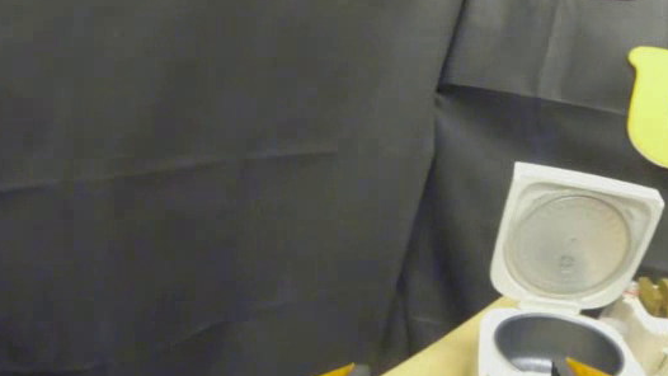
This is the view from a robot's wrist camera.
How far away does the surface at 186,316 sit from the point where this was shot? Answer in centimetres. About 76.9 cm.
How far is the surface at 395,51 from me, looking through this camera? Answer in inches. About 39.6 in.
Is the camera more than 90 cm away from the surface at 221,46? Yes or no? No.
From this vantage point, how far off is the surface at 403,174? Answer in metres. About 1.136 m.
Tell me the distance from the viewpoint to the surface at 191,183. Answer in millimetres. About 738 mm.
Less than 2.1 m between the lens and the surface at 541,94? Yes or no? Yes.
